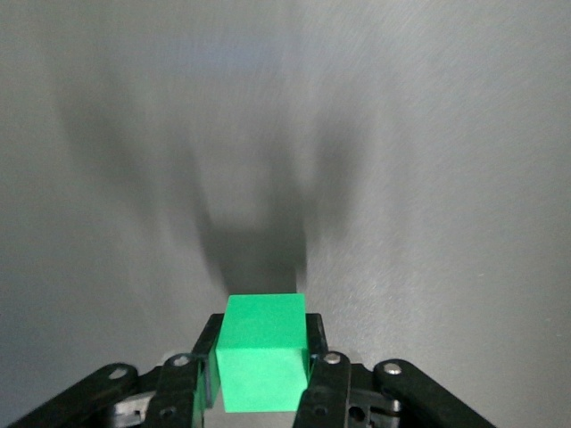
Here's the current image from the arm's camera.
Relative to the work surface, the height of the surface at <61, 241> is 0.0 cm.
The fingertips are 2.2 cm off the work surface.
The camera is 15.8 cm above the work surface.
